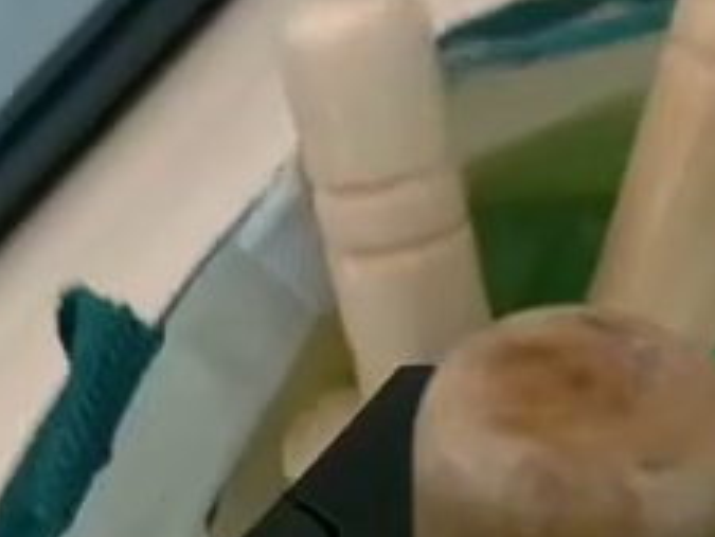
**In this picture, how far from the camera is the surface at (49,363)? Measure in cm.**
27.7 centimetres or so.

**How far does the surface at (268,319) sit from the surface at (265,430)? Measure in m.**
It comes to 0.014 metres.

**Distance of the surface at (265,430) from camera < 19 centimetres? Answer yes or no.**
Yes

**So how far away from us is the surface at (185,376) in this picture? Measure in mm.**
Around 121 millimetres.

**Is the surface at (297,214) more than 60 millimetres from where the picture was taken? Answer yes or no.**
Yes

